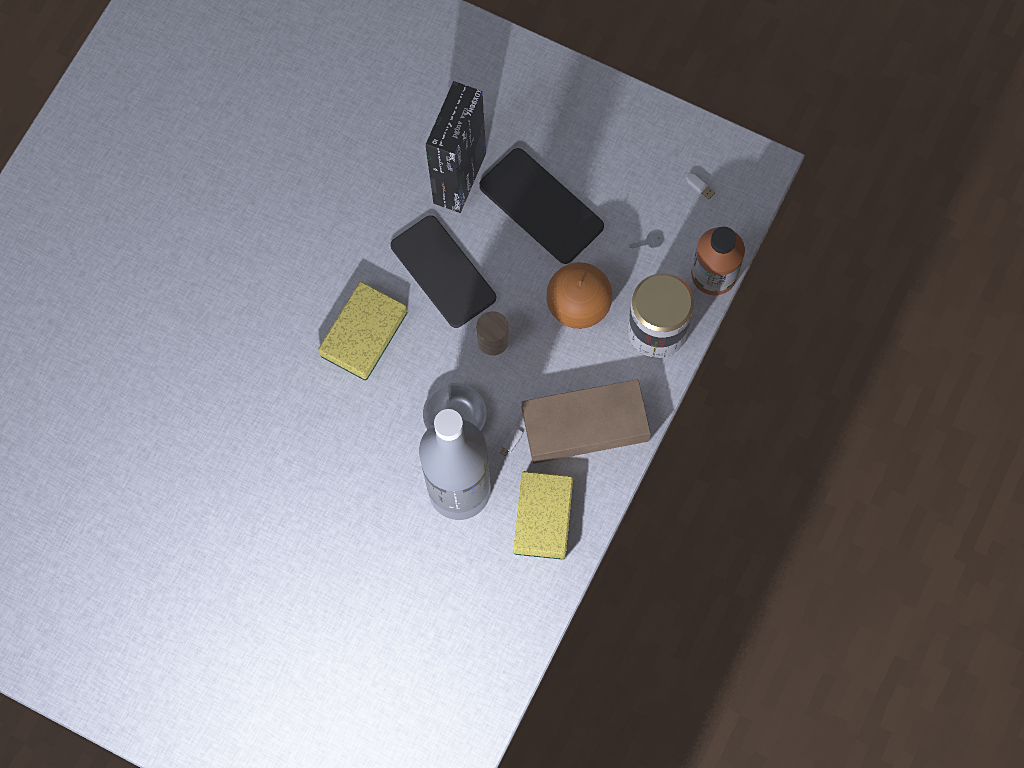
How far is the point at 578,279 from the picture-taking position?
2175 millimetres

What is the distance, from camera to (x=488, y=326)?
7.153 feet

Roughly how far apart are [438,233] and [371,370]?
198mm

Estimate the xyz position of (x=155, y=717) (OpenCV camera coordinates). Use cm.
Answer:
(-41.8, 39.1, 210.2)

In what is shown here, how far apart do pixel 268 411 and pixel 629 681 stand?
98.3 centimetres

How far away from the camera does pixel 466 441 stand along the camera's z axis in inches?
76.88

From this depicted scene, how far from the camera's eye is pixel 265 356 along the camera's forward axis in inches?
87.80

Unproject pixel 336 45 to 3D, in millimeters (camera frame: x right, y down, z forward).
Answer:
(-231, -445, 2354)

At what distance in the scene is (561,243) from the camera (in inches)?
89.00

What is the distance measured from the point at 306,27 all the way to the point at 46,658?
34.53 inches

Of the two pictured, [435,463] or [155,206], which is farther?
[155,206]

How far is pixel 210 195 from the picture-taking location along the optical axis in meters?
2.294

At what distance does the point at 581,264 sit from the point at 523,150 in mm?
199

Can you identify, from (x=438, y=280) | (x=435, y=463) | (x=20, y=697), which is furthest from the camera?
(x=438, y=280)

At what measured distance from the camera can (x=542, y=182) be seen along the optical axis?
7.497 ft

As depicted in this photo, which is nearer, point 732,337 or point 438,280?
point 438,280

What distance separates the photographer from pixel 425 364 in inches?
87.59
